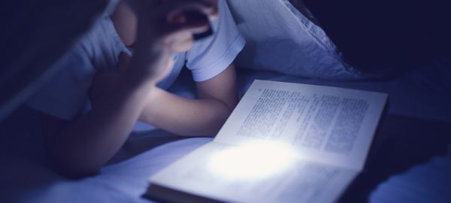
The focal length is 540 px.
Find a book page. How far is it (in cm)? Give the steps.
Location: (308, 121)
Edge pixels: (231, 115), (376, 125)
Span in pixels = √((376 - 231)² + (125 - 115)²) = 145 px
True span ≈ 20.0 cm
Depth = focal length · true span / span in pixels = 540 · 20.0 / 145 = 74.5 cm
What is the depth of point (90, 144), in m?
0.70
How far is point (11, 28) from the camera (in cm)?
57.0
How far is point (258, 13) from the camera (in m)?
1.00
